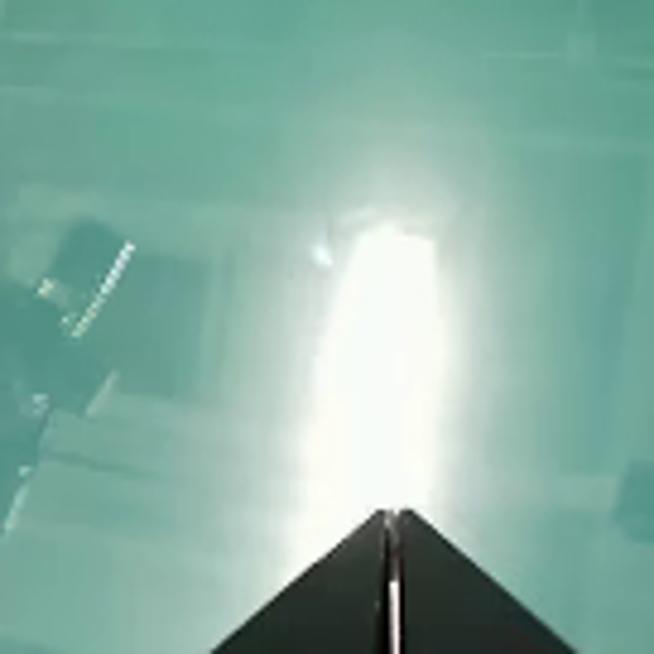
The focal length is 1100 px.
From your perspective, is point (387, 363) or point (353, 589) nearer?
point (353, 589)

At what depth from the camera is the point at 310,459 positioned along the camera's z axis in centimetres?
37.6

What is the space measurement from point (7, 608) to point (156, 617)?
63 millimetres

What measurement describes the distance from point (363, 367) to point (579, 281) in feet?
0.250

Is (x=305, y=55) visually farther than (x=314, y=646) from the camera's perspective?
Yes

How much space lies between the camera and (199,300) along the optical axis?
0.390 m

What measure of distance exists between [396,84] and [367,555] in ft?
0.815

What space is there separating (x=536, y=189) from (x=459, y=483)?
9.8cm

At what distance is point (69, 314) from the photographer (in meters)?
0.409

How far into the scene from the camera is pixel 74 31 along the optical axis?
410 millimetres

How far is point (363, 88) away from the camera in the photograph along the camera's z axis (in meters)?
0.372

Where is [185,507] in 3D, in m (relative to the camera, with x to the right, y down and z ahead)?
(-0.051, 0.065, 0.393)

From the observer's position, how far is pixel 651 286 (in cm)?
34.1

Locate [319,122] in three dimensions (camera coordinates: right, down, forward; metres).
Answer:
(-0.002, -0.069, 0.377)

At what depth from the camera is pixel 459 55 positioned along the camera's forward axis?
362mm

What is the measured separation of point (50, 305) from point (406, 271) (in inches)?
5.44

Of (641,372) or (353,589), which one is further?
(641,372)

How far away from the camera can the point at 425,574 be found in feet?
0.461

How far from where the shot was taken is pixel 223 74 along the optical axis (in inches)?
15.34

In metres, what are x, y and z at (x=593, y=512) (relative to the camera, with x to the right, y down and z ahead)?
(0.084, 0.058, 0.345)

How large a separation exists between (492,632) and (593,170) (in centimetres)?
25.1
